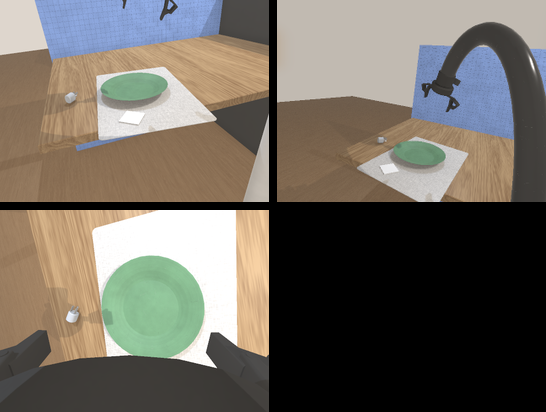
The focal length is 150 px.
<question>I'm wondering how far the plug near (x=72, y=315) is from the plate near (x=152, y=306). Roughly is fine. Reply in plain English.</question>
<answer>Estimated: 208 millimetres.</answer>
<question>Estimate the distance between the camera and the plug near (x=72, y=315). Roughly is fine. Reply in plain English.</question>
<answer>Roughly 378 millimetres from the viewpoint.</answer>
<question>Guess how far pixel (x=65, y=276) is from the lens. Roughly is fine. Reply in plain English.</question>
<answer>I'd say 400 millimetres.</answer>
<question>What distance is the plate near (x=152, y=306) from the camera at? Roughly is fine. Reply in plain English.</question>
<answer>Roughly 328 millimetres.</answer>
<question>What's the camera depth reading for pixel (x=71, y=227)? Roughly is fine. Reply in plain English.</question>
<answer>About 373 millimetres from the camera.</answer>
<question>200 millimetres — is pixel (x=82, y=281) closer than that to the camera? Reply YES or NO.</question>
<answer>NO</answer>
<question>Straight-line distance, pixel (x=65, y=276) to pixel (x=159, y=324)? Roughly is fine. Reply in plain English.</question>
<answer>I get 282 millimetres.</answer>
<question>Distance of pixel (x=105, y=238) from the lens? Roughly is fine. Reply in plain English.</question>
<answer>The depth is 345 millimetres.</answer>
